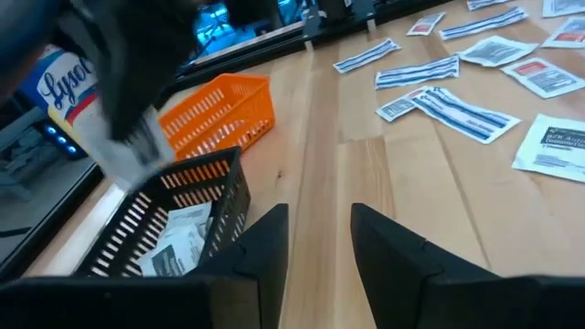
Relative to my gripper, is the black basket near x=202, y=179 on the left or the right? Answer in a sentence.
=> To bring the tool in line with the black basket near x=202, y=179, nudge it left.
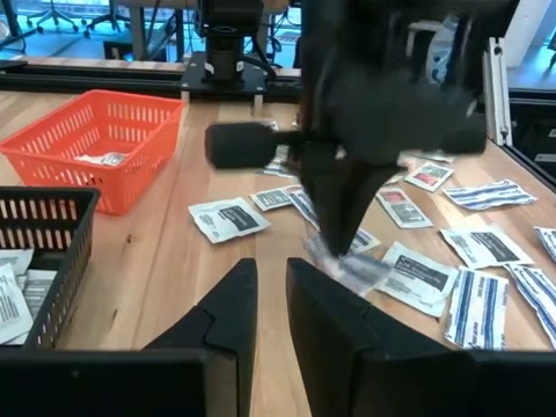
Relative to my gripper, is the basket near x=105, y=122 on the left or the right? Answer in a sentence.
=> To bring the tool in line with the basket near x=105, y=122, nudge it left.
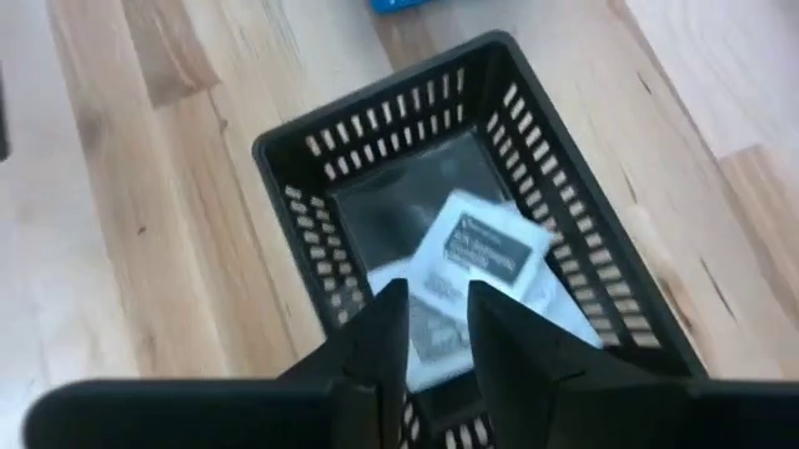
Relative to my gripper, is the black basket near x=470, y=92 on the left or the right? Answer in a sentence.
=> To bring the tool in line with the black basket near x=470, y=92, nudge it right.
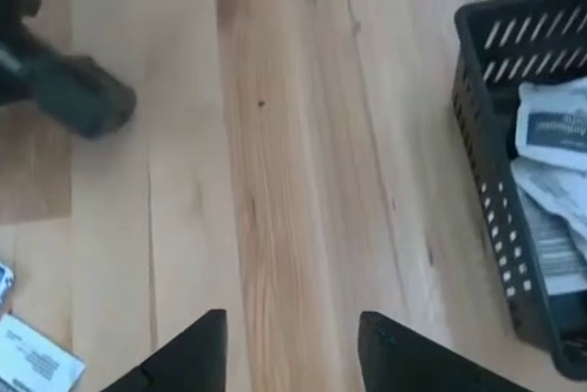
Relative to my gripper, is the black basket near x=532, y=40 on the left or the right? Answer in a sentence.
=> To bring the tool in line with the black basket near x=532, y=40, nudge it right.
